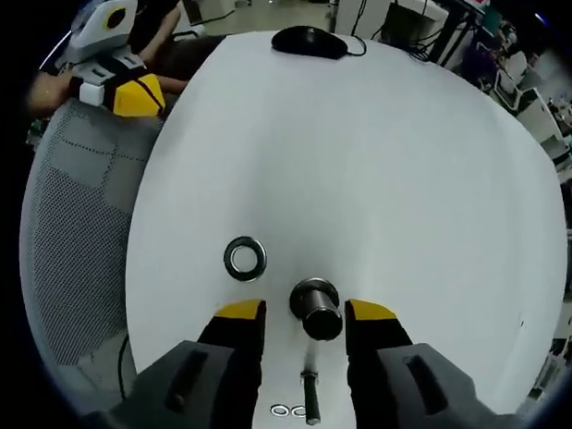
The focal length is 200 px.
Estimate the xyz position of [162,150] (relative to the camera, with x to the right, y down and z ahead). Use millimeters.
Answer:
(-145, -74, 186)

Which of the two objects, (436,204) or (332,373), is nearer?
(332,373)

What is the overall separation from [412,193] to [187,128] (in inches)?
9.75

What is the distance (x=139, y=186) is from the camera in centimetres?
19.4

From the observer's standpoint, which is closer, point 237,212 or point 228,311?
point 228,311

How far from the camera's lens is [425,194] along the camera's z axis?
0.498 ft

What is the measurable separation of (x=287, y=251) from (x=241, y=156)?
9.5cm

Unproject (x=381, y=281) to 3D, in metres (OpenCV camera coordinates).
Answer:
(0.076, 0.054, 0.138)

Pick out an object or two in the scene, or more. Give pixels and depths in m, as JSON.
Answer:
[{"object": "washer", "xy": [245, 258], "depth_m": 0.151}, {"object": "threaded stud", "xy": [318, 311], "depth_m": 0.080}]

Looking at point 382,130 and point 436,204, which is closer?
point 436,204

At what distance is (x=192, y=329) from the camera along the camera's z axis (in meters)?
0.139

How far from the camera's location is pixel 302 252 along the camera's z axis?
0.149 m

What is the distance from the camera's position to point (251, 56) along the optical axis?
0.216m

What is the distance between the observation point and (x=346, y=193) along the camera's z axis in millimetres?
157

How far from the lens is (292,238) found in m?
0.152

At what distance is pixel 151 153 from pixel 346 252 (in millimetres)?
253

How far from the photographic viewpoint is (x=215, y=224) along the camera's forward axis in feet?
0.522

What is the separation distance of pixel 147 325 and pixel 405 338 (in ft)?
0.728
